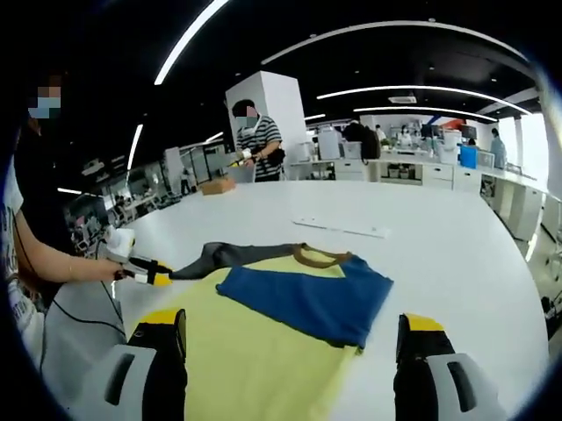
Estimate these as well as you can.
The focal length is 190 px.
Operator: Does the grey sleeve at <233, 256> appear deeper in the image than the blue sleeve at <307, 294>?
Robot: yes
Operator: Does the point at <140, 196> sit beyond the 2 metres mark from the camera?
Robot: yes
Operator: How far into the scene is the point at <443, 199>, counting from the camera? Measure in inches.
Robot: about 23.2 inches
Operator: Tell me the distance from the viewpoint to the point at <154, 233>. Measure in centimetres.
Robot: about 79.9 centimetres
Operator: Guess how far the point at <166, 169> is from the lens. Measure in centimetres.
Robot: about 479.6 centimetres
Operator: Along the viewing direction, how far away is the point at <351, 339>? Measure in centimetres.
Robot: about 20.4 centimetres
